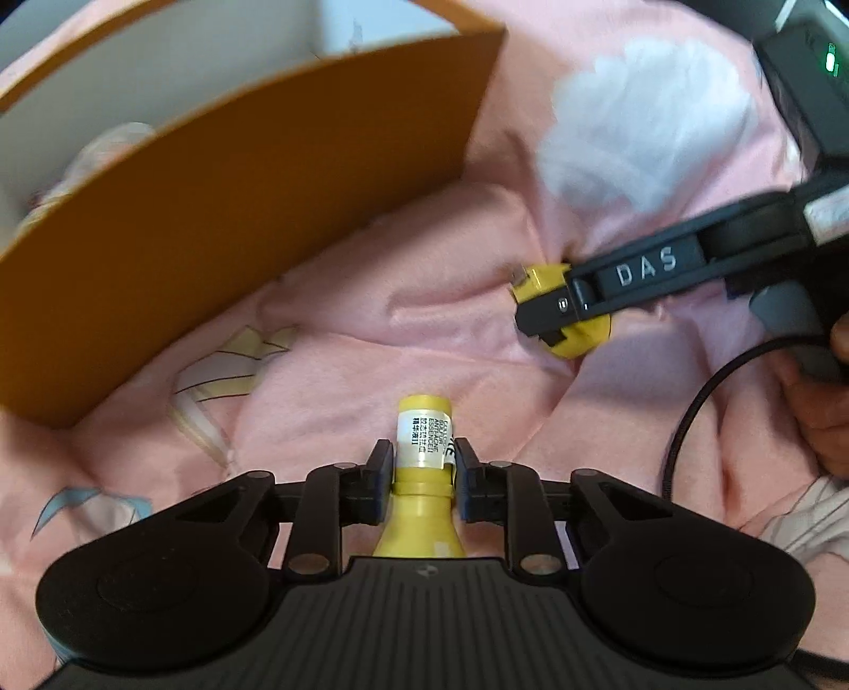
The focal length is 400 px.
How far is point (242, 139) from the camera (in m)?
0.115
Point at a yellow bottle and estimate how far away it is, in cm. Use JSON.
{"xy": [419, 528], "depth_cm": 11.5}
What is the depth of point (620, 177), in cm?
19.1
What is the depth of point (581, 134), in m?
0.183
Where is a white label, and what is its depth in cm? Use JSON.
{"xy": [423, 430], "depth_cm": 13.4}
